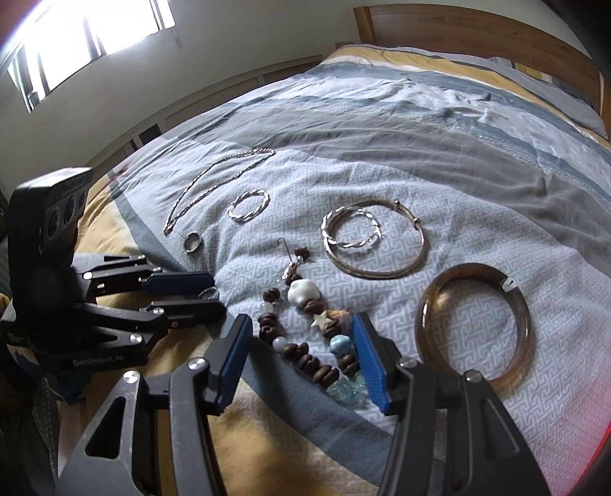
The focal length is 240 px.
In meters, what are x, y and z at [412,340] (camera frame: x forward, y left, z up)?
(0.101, -0.054, -0.041)

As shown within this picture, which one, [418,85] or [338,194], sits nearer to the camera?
[338,194]

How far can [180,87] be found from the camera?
947 mm

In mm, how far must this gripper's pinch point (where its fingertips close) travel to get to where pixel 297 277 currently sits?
27

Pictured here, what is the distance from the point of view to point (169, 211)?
0.772ft

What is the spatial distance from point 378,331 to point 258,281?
0.078 m

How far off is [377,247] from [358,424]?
103 mm

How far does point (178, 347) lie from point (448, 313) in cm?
16.0

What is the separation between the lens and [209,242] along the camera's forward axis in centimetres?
18.3

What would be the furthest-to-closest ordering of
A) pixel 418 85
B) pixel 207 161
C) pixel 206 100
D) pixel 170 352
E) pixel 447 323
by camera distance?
pixel 206 100 > pixel 418 85 > pixel 207 161 > pixel 170 352 > pixel 447 323

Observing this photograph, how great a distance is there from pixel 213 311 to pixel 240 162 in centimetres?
20.3

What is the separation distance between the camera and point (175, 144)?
43.0cm

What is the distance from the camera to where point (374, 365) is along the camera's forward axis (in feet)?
0.254

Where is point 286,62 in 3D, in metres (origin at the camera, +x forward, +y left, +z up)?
(1.314, 0.119, 1.471)

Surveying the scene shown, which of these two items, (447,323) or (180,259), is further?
(180,259)

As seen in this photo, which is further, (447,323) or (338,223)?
(338,223)

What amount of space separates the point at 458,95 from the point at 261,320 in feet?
2.130

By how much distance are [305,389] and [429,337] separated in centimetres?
6.5

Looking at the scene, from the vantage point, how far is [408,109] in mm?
306

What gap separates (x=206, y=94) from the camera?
1.081m

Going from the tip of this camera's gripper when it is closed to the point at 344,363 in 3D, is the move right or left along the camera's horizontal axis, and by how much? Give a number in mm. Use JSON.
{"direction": "right", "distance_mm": 18}

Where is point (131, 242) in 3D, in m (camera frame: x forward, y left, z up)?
(0.215, 0.194, 0.016)

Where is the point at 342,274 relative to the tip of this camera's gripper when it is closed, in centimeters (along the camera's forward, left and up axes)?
(0.7, -2.3, 2.6)

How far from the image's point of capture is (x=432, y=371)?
6.6cm

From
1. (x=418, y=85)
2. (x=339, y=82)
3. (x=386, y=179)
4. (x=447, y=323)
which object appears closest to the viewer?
(x=447, y=323)

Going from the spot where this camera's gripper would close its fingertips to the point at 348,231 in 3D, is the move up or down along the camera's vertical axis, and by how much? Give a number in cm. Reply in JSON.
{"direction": "up", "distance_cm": 5.4}

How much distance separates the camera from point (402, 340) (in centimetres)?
10.3
